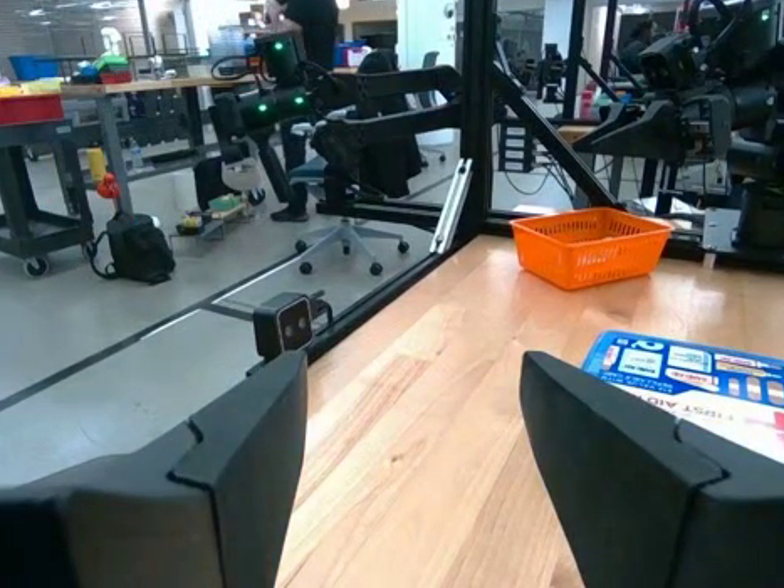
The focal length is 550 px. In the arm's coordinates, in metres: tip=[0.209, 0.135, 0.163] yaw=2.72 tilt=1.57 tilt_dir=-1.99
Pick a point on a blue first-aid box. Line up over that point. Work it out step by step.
Blue first-aid box: at (781, 405)
Where the gripper would land: below the image
Error right in the image ≈ 0.230 m
Error up in the image ≈ 0.182 m
Image right, in the arm's axes = (cos(yaw), sin(yaw)) = (cos(2.72), sin(2.72)) = (-0.912, 0.409)
Image up, in the arm's axes = (-sin(yaw), cos(yaw)) = (-0.409, -0.912)
Move = error right × image right + error up × image up = 0.230 × (-0.912, 0.409) + 0.182 × (-0.409, -0.912) = (-0.284, -0.072) m
Target = tip + move = (0.209, 0.135) + (-0.284, -0.072) = (-0.075, 0.063) m
Distance to move = √((-0.284)² + (-0.072)²) = 0.293 m
Lined up already (within 0.02 m)? 0.293 ≥ 0.02, so no
